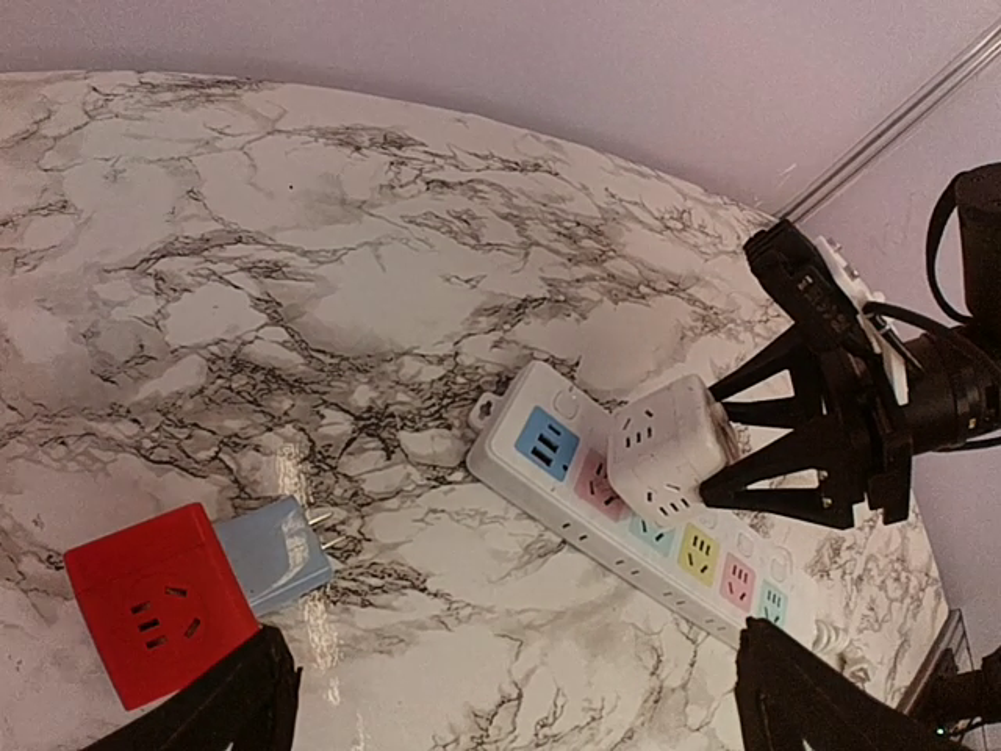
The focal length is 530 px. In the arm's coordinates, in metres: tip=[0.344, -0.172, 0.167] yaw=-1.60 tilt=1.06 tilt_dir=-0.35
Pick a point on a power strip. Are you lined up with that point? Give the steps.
Power strip: pixel (707, 567)
Going straight down, the gripper lands at: (344, 661)
Offset right in the picture: about 0.213 m
Offset up in the picture: about 0.058 m
Picture right, in the arm's axes = (cos(yaw), sin(yaw)) = (cos(-1.60), sin(-1.60)) = (-0.029, -1.000)
Picture up, in the arm's axes = (-sin(yaw), cos(yaw)) = (1.000, -0.029)
Move = offset right * picture right + offset up * picture up = 0.213 * (-0.029, -1.000) + 0.058 * (1.000, -0.029) = (0.052, -0.215) m
Target = tip + move = (0.344, -0.172) + (0.052, -0.215) = (0.396, -0.387) m
Distance to move = sqrt(0.052^2 + (-0.215)^2) = 0.221 m
Lined up (within 0.02 m)? 0.221 >= 0.02, so no
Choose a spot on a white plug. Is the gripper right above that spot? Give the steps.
White plug: pixel (673, 438)
Going straight down, the gripper lands at: (344, 661)
Offset right in the picture: about 0.123 m
Offset up in the picture: about 0.102 m
Picture right, in the arm's axes = (cos(yaw), sin(yaw)) = (cos(-1.60), sin(-1.60)) = (-0.029, -1.000)
Picture up, in the arm's axes = (-sin(yaw), cos(yaw)) = (1.000, -0.029)
Move = offset right * picture right + offset up * picture up = 0.123 * (-0.029, -1.000) + 0.102 * (1.000, -0.029) = (0.098, -0.126) m
Target = tip + move = (0.344, -0.172) + (0.098, -0.126) = (0.442, -0.298) m
Distance to move = sqrt(0.098^2 + (-0.126)^2) = 0.160 m
Lined up (within 0.02 m)? 0.160 >= 0.02, so no
